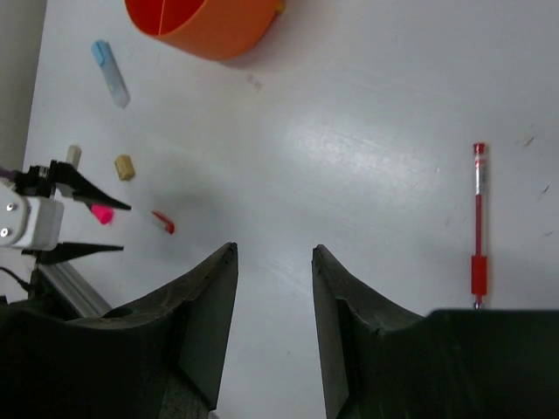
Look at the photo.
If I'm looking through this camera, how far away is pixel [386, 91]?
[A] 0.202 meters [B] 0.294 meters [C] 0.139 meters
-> B
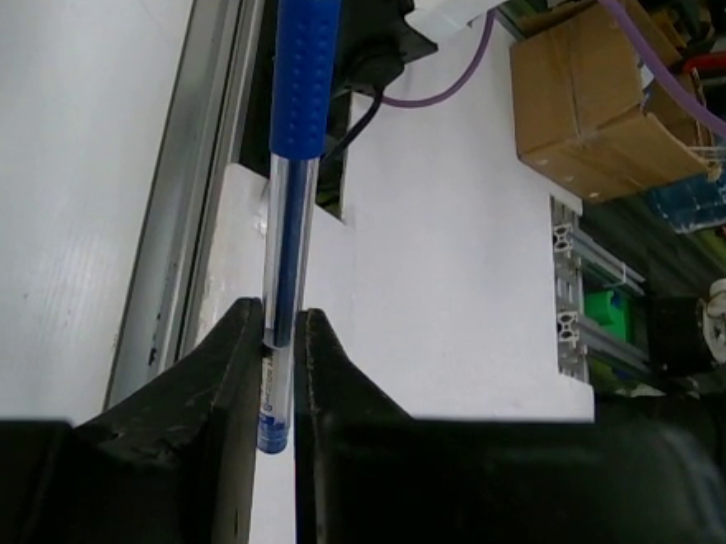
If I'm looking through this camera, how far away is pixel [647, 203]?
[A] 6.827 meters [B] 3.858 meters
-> B
